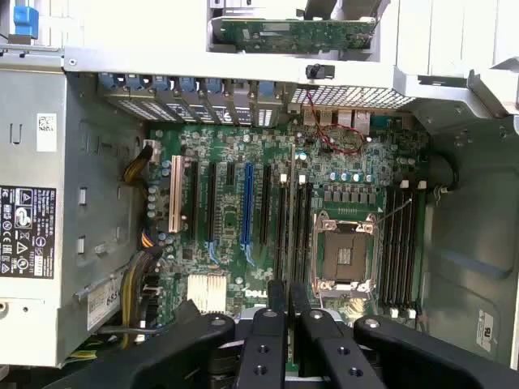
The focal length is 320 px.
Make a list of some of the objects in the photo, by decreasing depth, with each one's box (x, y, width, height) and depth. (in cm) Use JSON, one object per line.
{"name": "green motherboard", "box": [147, 115, 280, 209], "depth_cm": 36.6}
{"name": "black RAM module", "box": [274, 186, 13, 94], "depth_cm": 36.5}
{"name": "blue plastic connector", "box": [240, 163, 14, 83], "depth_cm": 36.0}
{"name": "blue plastic connector", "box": [14, 6, 25, 33], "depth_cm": 35.1}
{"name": "yellow black cable bundle", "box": [141, 230, 14, 18], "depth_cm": 32.9}
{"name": "green motherboard", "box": [218, 18, 157, 36], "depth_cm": 32.6}
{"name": "yellow black cable bundle", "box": [62, 340, 46, 25], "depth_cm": 30.4}
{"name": "yellow black cable bundle", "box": [122, 145, 31, 39], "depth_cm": 29.5}
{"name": "yellow black cable bundle", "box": [120, 247, 41, 101], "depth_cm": 28.4}
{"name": "blue plastic connector", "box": [258, 81, 17, 17], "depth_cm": 24.3}
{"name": "blue plastic connector", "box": [206, 79, 16, 15], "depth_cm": 24.1}
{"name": "blue plastic connector", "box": [99, 73, 19, 16], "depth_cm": 24.1}
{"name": "blue plastic connector", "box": [125, 75, 19, 16], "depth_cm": 24.1}
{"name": "blue plastic connector", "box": [179, 77, 17, 15], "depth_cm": 24.0}
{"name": "blue plastic connector", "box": [152, 75, 17, 16], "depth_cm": 23.9}

